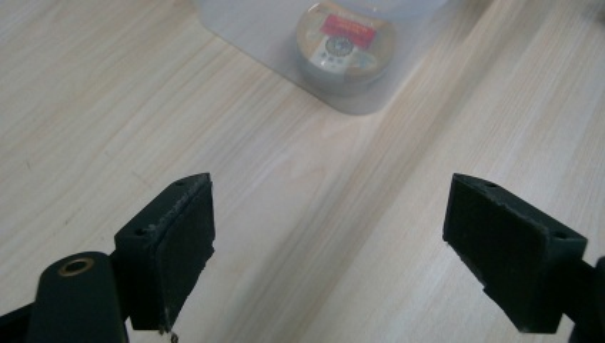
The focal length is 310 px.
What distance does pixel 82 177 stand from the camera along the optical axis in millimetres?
203

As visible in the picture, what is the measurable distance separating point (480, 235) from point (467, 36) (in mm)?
225

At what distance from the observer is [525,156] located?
21.0 cm

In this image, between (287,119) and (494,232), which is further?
(287,119)

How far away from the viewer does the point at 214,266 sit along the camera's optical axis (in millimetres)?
184

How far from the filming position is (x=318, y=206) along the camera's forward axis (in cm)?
19.7

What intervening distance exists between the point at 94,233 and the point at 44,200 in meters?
0.043

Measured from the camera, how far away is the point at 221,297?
0.583ft

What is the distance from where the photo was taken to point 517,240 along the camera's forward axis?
71mm

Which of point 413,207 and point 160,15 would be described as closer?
point 413,207

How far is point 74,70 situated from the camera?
234mm

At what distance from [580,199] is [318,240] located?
0.173 meters

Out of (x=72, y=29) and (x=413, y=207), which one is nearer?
(x=413, y=207)

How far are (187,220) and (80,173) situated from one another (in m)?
0.174

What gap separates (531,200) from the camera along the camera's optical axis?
199mm

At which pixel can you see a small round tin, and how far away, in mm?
[344, 45], 210 mm

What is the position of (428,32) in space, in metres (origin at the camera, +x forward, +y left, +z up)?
(0.249, -0.102, 0.113)

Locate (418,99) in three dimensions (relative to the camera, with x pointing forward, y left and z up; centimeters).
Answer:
(22.6, -8.5, 5.3)
